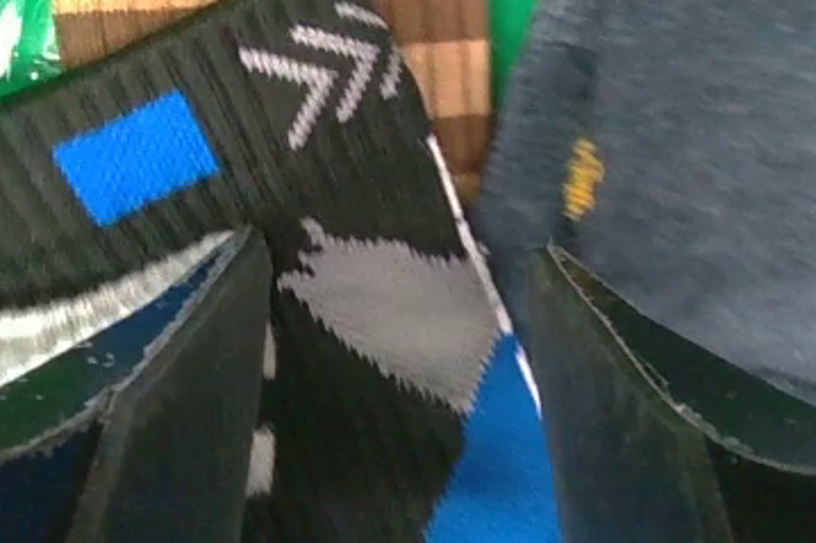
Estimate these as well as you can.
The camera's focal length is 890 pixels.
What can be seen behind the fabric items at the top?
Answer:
There is a brown and tan striped surface with bright green areas beside it.
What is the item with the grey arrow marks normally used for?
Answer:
It looks like a sock, which is worn on the foot to keep it warm and comfortable.
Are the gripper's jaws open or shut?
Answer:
The jaws are open, with a gap between them.
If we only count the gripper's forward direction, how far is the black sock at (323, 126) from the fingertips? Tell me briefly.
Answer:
0.4 inches more.
